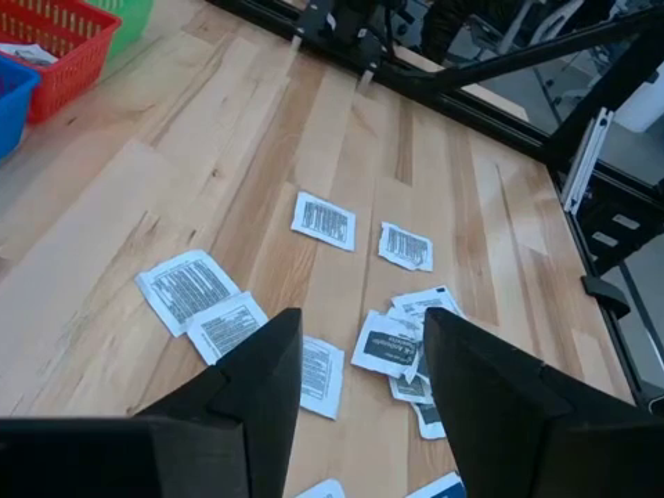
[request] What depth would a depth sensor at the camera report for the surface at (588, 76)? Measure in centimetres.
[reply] 383.1
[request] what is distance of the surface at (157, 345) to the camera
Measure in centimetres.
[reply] 26.3
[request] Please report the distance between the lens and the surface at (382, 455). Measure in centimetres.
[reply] 27.4
